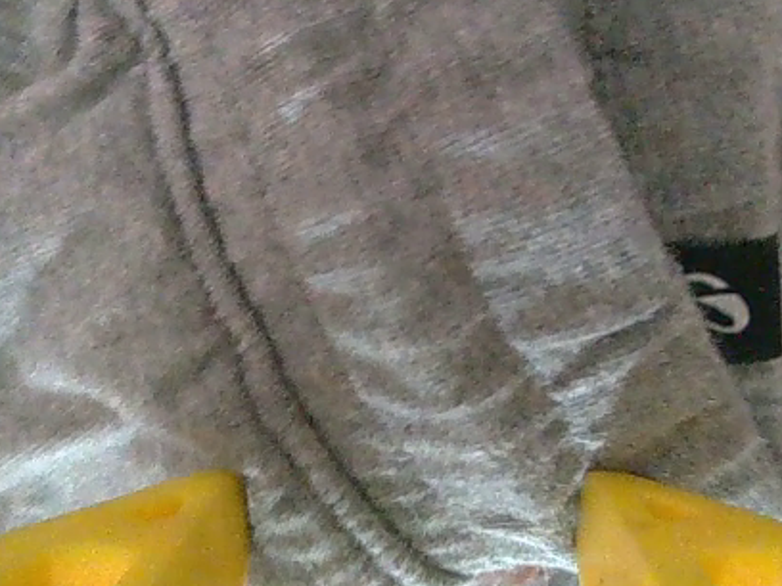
relative to the small dark tag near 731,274, is the grey cloth near 261,125 left or right in the picture?
Answer: left
For reaching the grey cloth near 261,125, does the small dark tag go up or down in the picture?
Answer: up
